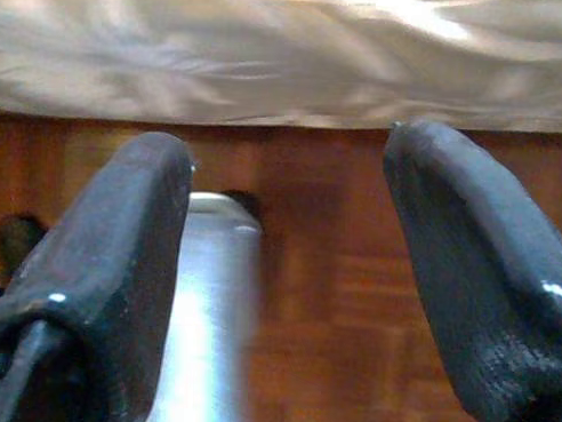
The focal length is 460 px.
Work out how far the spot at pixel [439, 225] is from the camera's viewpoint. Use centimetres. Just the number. 7.6
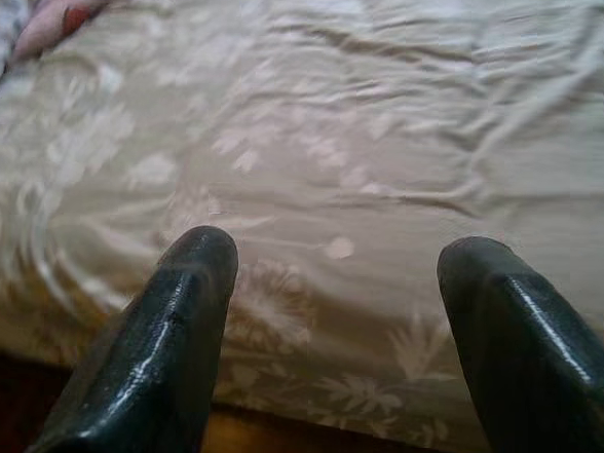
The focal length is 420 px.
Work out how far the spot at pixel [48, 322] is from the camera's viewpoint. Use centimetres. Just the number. 41.9
